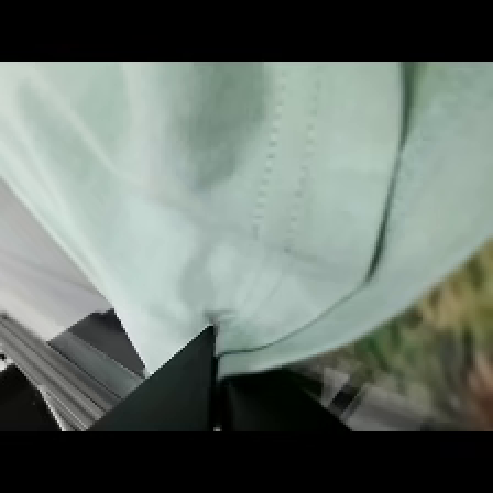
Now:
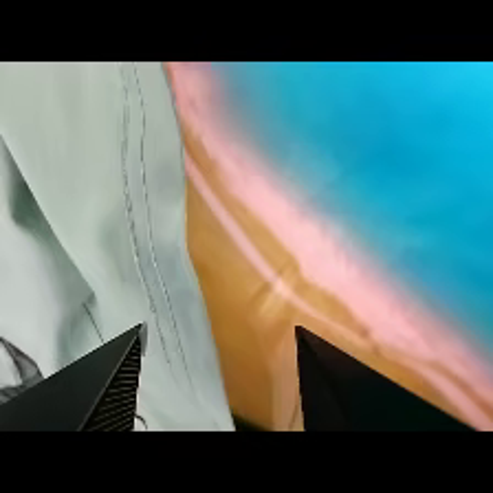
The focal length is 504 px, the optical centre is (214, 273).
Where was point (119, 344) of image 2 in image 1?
on the gripper
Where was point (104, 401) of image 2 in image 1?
on the gripper
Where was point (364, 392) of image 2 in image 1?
on the gripper
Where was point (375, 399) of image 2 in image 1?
on the gripper
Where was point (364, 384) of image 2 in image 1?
on the gripper
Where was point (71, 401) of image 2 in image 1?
on the gripper
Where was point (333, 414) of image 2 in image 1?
on the gripper
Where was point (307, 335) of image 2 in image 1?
on the gripper
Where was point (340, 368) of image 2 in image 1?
on the gripper
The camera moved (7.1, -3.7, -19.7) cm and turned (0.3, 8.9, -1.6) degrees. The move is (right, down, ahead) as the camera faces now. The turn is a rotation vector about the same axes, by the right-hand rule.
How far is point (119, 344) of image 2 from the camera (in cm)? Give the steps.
Match in image 1: it moves with the camera, so can't triangulate
Depth by eye ≈ 17.4 cm
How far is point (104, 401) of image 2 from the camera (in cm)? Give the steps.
Match in image 1: it moves with the camera, so can't triangulate
Depth by eye ≈ 15.0 cm
